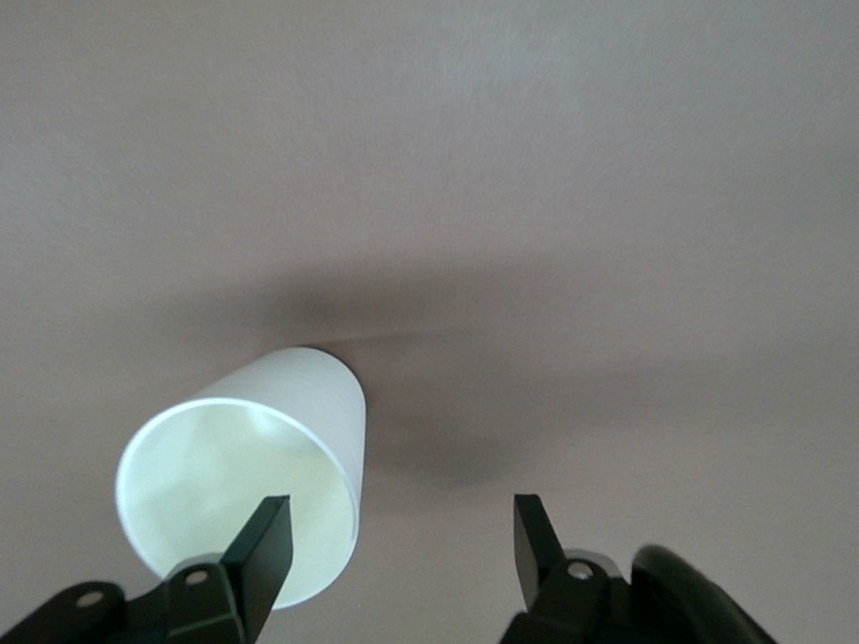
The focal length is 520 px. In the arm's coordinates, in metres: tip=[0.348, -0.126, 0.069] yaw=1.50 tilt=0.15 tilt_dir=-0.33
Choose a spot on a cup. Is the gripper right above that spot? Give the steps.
Cup: at (275, 430)
Spot straight below the gripper: (414, 406)
Error right in the picture: about -0.065 m
Error up in the picture: about -0.009 m
Picture right, in the arm's axes = (cos(yaw), sin(yaw)) = (cos(1.50), sin(1.50)) = (0.071, 0.997)
Picture up, in the arm's axes = (-sin(yaw), cos(yaw)) = (-0.997, 0.071)
Move = error right * picture right + error up * picture up = -0.065 * (0.071, 0.997) + (-0.009) * (-0.997, 0.071) = (0.004, -0.065) m
Target = tip + move = (0.348, -0.126) + (0.004, -0.065) = (0.352, -0.191) m
Length of the move = sqrt(0.004^2 + (-0.065)^2) = 0.065 m
Lined up (within 0.02 m)? 0.065 >= 0.02, so no
